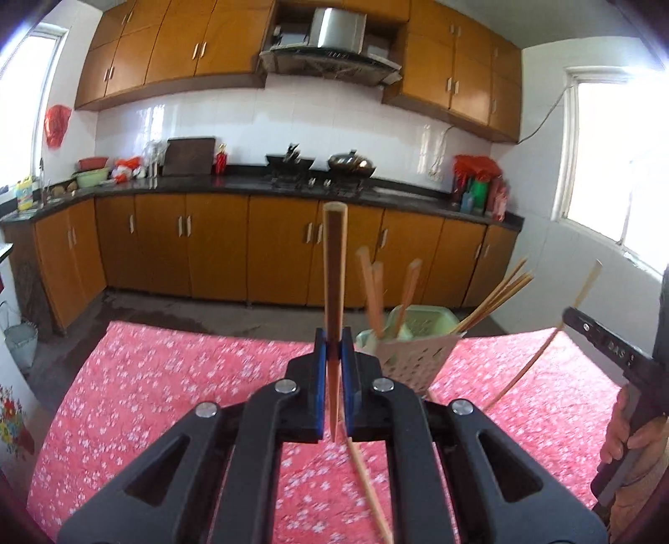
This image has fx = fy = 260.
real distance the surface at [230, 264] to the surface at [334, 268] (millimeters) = 1425
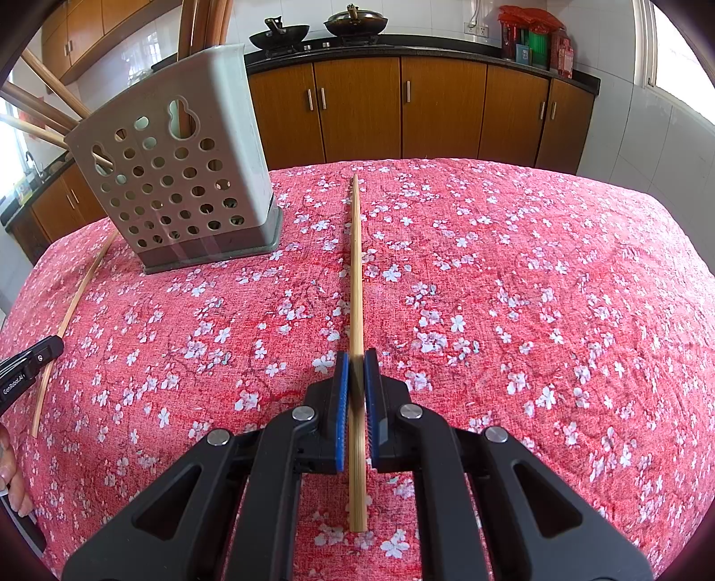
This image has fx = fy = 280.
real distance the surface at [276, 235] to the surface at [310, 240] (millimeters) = 25
